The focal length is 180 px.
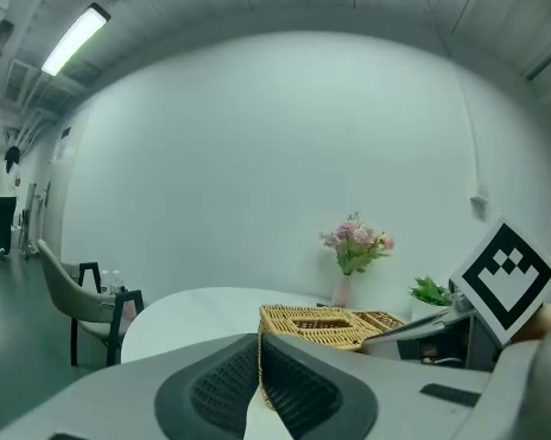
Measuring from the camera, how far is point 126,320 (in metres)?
0.649

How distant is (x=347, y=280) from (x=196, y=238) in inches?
27.28

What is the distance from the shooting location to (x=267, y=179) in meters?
0.787

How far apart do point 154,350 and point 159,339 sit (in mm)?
32

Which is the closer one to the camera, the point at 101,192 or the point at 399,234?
the point at 399,234

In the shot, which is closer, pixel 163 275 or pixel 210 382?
pixel 210 382

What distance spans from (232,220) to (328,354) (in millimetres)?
762

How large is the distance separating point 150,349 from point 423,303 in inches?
31.95

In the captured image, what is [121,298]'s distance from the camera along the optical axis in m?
0.540

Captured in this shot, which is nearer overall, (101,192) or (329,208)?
(329,208)

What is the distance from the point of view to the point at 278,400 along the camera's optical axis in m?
0.070

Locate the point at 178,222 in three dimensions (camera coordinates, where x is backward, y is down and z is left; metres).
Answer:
(-0.856, 0.002, 0.498)

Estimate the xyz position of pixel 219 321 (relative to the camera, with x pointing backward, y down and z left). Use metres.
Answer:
(-0.367, 0.239, 0.132)

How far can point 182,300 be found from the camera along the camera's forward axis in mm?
425

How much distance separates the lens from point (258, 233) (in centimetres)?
76.8

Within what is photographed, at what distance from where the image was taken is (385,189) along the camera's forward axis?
69.3 centimetres

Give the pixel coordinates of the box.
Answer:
(325, 326)

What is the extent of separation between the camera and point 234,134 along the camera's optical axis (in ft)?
2.782
